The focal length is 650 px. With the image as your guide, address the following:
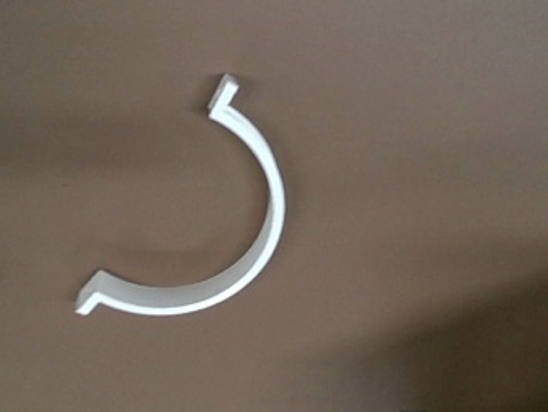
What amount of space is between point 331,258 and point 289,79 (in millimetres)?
140

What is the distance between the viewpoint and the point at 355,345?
1.723ft

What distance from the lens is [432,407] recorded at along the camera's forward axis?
1.852ft

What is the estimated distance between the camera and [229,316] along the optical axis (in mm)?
497

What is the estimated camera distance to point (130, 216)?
17.77 inches

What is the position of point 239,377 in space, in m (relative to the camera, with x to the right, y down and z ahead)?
(-0.028, 0.136, 0.523)

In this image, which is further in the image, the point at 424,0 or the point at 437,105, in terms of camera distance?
the point at 437,105

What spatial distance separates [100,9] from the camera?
0.391m

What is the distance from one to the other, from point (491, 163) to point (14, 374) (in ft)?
1.276

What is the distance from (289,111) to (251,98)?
28 millimetres

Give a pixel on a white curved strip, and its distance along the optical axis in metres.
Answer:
(258,249), 0.462 metres

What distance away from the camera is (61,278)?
46.4 centimetres

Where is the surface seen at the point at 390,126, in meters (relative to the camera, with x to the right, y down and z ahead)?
(0.080, -0.055, 0.451)

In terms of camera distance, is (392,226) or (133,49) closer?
(133,49)

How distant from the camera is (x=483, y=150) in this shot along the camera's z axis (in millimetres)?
468

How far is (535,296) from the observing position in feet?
1.738

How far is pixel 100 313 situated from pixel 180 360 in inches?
2.94

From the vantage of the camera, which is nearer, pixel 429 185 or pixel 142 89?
pixel 142 89
